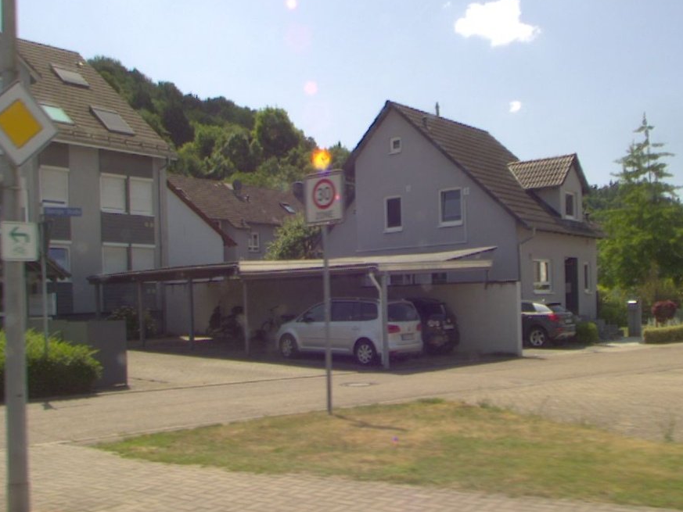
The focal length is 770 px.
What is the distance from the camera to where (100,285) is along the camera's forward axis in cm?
2670

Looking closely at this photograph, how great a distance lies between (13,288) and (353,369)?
15.6m

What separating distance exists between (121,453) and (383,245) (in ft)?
79.0

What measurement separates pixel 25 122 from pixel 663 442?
22.8 feet

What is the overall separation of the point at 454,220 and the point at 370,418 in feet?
68.8

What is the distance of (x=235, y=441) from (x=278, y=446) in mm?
594

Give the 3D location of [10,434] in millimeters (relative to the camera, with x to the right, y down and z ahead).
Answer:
(-4139, 2150, 9605)

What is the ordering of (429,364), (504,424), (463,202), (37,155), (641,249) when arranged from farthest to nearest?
(641,249)
(463,202)
(429,364)
(504,424)
(37,155)

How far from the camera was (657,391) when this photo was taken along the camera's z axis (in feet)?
42.2

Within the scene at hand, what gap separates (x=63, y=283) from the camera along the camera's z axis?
28726 mm

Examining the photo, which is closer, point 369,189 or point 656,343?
point 656,343

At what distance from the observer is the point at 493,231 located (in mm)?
28310

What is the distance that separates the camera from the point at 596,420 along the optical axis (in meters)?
9.89

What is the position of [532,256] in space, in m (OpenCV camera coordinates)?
(7.14, 0.02, 28.52)

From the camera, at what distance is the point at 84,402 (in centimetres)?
1267

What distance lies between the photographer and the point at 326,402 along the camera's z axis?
12.2 metres

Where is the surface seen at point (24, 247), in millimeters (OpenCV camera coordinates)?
(-10653, -252, 26222)

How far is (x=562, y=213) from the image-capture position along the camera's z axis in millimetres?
30784

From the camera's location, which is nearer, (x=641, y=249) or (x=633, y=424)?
(x=633, y=424)

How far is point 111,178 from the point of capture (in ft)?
101

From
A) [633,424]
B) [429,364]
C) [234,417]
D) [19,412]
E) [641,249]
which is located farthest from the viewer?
[641,249]

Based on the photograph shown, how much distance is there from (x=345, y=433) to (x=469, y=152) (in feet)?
81.2

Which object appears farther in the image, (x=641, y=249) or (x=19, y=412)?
(x=641, y=249)
